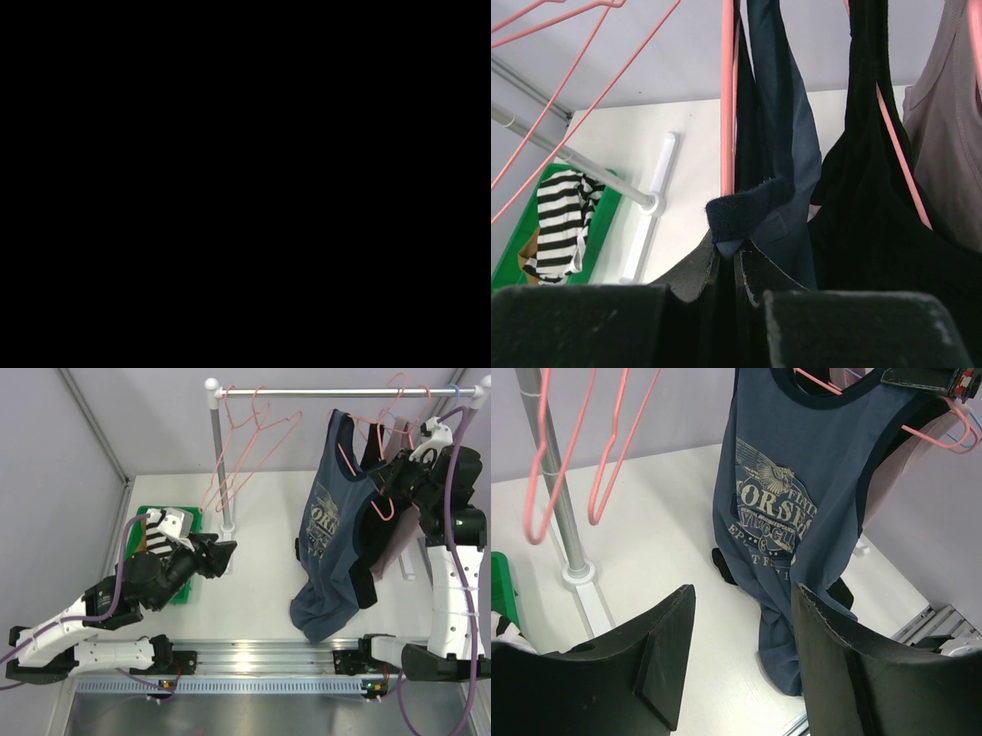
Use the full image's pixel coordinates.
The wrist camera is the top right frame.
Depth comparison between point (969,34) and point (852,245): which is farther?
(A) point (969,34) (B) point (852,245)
B
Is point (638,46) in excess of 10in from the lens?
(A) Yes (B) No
A
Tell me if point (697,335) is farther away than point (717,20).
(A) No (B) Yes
A
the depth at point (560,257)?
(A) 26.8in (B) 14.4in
A
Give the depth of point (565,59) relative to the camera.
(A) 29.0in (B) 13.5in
A
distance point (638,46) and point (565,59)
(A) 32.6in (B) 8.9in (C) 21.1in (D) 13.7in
B
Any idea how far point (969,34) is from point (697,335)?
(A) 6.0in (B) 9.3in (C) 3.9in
B
